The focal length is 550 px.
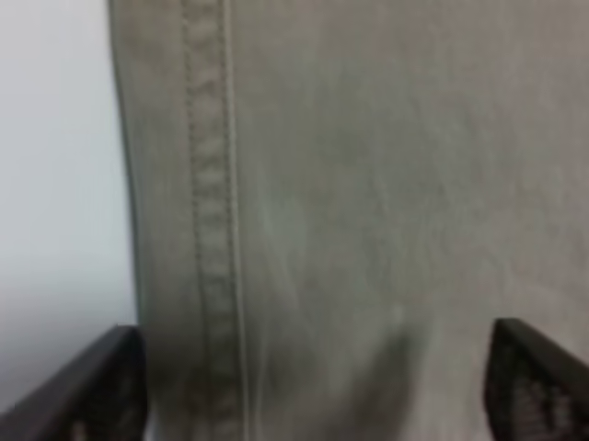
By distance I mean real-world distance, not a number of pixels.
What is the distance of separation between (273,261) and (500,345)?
0.051 meters

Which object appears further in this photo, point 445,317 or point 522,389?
point 445,317

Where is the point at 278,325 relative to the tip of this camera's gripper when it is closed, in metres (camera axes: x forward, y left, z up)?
(0.012, 0.008, 0.006)

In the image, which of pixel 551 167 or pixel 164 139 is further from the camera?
pixel 551 167

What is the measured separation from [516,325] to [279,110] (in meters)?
0.066

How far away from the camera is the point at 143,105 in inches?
4.39

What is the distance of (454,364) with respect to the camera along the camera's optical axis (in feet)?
0.501

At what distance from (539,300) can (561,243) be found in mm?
17

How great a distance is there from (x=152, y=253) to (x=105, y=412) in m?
0.034

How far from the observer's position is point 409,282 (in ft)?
0.462

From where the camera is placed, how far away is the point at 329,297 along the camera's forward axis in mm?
135

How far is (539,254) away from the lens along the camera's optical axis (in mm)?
153

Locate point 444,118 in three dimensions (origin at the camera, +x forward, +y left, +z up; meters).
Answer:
(0.133, -0.036, 0.025)

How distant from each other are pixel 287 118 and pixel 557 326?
10.0 cm

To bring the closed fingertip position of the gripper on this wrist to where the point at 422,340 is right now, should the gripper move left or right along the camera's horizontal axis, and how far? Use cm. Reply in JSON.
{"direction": "right", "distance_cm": 3.0}

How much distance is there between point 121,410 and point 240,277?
0.120 feet

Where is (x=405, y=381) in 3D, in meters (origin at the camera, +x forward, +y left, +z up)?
(0.149, -0.030, -0.042)

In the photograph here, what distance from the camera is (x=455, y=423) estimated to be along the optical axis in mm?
157

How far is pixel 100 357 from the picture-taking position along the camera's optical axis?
0.330ft

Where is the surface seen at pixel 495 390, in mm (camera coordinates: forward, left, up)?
(116, -42, -34)

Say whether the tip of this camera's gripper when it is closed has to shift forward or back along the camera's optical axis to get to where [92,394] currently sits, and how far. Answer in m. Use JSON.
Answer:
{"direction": "back", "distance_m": 0.027}

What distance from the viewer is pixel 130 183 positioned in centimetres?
11.7

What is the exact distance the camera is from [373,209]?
0.437ft

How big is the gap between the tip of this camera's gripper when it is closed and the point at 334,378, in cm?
2.3

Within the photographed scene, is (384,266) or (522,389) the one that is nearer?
(522,389)
